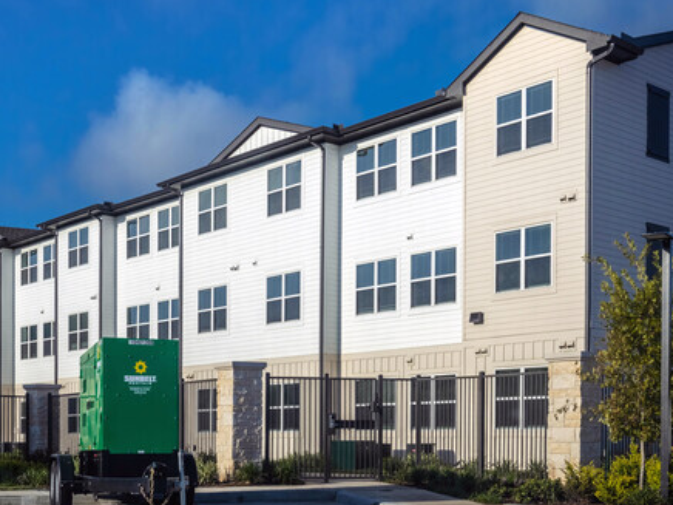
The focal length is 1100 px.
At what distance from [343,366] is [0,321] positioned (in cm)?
2288

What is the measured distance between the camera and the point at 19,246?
48.1m

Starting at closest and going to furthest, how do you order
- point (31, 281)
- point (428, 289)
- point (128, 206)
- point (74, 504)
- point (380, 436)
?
1. point (74, 504)
2. point (380, 436)
3. point (428, 289)
4. point (128, 206)
5. point (31, 281)

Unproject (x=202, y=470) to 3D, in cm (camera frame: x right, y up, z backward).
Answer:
(-271, -441, -2231)

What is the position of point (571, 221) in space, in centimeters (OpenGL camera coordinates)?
(517, 68, -2401)

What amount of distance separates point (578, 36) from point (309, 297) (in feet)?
36.0

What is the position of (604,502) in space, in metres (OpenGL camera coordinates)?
(4.30, -4.01, -17.57)

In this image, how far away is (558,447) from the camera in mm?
18811

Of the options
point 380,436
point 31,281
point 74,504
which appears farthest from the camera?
point 31,281

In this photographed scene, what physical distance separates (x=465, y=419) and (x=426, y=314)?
3520 millimetres

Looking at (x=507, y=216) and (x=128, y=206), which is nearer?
(x=507, y=216)

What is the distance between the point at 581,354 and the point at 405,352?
32.0 ft

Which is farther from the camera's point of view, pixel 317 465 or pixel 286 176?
pixel 286 176

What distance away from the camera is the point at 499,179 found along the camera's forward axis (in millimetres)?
25901

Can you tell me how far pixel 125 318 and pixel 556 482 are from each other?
24161mm

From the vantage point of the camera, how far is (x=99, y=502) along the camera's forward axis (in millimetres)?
19348

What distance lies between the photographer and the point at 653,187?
2546 centimetres

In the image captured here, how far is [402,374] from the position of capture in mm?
28250

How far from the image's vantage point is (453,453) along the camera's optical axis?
1014 inches

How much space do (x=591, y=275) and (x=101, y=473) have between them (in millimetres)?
11897

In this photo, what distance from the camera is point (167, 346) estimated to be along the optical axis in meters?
17.2

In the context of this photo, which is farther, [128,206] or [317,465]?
[128,206]

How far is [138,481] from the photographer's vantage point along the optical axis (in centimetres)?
1638
